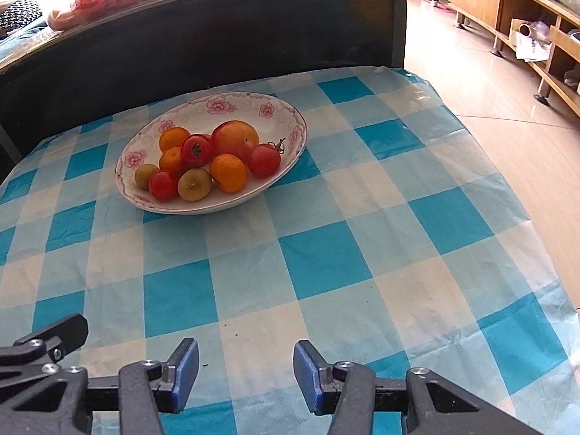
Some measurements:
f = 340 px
> What's the distance from my viewpoint to the large red-yellow fruit located at (235, 138)? Roughly is fine.
28 centimetres
> hey which is further back, the white flowered bowl or the blue-and-white checked cloth
The white flowered bowl
> Estimate the large red-yellow fruit located at (235, 138)'s real width, not how big it looks in the image. Roughly is fine.
4 centimetres
